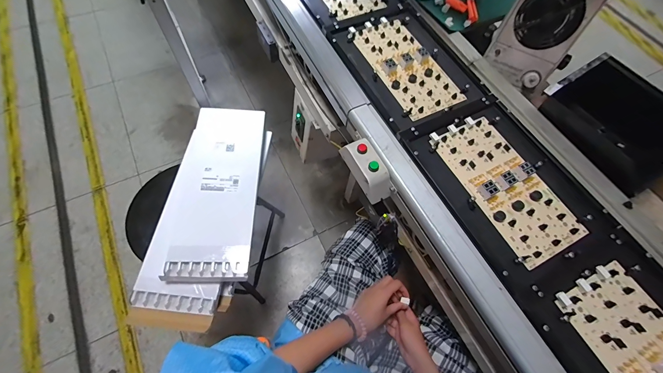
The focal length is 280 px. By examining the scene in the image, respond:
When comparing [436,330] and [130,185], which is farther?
[130,185]

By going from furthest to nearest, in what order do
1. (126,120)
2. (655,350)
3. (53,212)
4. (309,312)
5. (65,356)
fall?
(126,120)
(53,212)
(65,356)
(309,312)
(655,350)

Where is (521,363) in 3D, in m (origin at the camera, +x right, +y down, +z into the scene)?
(0.252, 0.234, 0.378)

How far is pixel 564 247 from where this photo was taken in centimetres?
44.6

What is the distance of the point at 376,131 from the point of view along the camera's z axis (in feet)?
1.708

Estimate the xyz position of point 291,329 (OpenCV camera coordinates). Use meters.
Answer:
(-0.082, 0.293, 0.585)

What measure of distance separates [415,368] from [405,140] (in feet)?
1.404

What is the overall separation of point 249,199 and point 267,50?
1.400 feet

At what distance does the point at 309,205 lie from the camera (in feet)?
4.182

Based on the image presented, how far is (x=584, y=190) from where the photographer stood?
0.491 metres

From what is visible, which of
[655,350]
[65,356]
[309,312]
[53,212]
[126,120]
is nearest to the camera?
[655,350]

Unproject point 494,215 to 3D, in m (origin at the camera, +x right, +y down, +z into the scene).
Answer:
(0.264, 0.047, 0.461)

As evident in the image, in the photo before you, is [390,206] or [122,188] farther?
[122,188]

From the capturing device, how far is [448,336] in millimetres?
588

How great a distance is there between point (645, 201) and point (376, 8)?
73.0cm

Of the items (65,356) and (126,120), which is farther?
(126,120)

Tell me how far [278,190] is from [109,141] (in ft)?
2.893

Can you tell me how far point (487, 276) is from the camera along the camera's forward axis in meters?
0.419

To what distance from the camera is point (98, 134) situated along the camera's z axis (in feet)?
4.633

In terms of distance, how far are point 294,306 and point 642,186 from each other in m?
0.686

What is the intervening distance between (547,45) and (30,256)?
6.073 feet

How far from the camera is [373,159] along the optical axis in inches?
19.31

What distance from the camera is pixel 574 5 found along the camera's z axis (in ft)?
1.812
